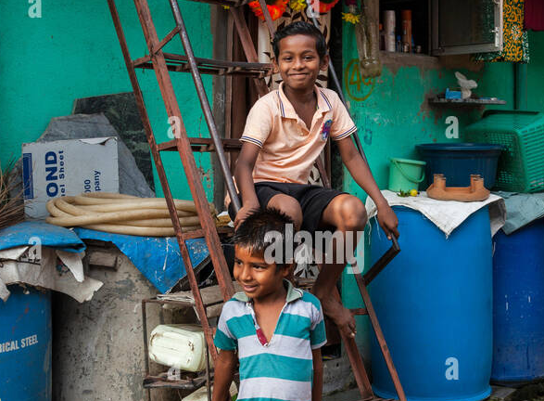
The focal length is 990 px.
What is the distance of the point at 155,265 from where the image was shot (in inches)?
188

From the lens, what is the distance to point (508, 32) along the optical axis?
8.08 m

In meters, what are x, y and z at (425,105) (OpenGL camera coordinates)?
(1.23, 0.75, -7.96)

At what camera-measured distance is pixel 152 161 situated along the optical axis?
602 centimetres

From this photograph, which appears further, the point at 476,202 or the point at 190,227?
the point at 476,202

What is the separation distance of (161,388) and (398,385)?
1.20m

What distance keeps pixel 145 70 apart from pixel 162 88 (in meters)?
1.65

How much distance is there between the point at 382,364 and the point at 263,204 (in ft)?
9.09

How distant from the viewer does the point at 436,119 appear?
8.05 m

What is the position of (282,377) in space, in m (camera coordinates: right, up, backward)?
(0.04, -0.63, -3.49)

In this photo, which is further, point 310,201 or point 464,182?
point 464,182

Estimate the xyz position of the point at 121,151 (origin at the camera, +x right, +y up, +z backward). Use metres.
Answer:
(-0.84, 0.27, -5.68)

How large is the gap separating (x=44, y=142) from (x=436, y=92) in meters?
3.75

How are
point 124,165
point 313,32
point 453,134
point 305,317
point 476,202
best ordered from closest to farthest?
1. point 305,317
2. point 313,32
3. point 124,165
4. point 476,202
5. point 453,134

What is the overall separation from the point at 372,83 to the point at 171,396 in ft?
11.1

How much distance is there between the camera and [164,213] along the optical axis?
16.2ft

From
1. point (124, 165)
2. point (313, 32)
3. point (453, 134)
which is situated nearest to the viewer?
point (313, 32)

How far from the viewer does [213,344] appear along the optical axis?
409cm

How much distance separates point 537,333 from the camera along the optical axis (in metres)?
7.40

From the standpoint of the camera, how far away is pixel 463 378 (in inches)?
266

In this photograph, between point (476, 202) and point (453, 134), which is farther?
point (453, 134)

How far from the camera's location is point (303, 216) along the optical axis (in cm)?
446

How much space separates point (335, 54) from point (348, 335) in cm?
327
